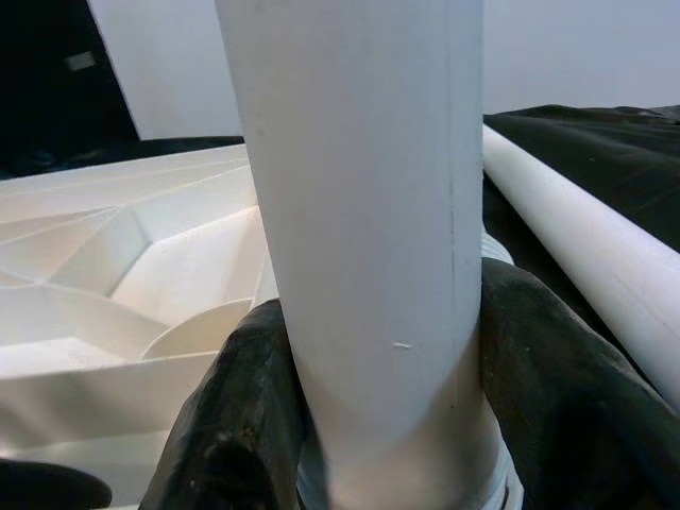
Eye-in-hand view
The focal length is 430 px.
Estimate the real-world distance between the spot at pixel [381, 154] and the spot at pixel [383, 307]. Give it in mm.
22 millimeters
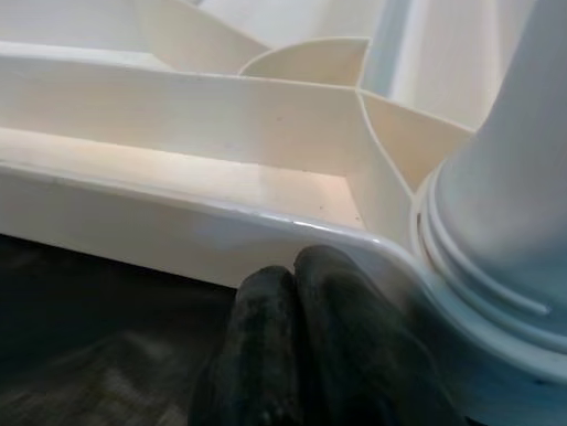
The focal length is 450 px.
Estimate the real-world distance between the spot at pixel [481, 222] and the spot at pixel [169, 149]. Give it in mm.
121 millimeters
